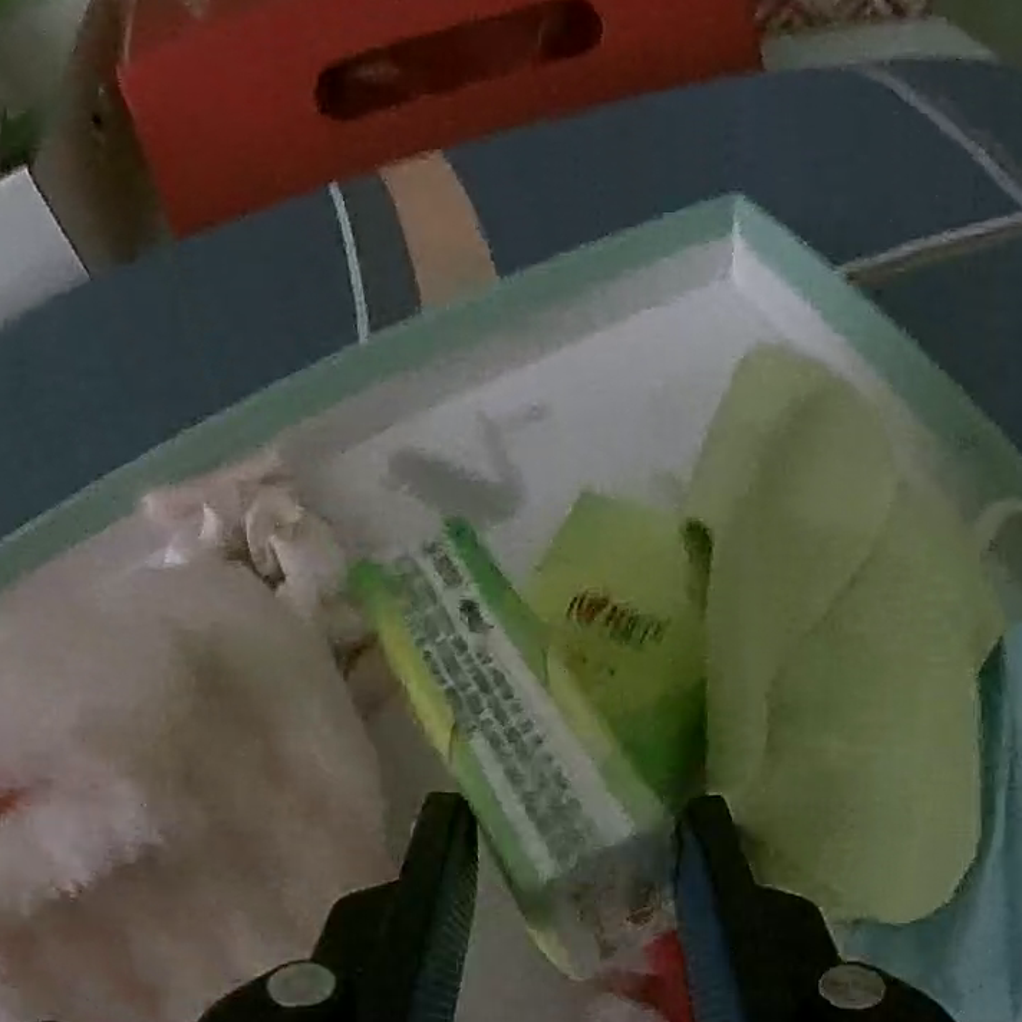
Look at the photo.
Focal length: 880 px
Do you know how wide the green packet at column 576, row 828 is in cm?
2.1 cm
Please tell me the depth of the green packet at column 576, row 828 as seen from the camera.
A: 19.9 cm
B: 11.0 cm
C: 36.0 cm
B
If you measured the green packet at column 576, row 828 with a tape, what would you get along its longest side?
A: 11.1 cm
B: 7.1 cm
B
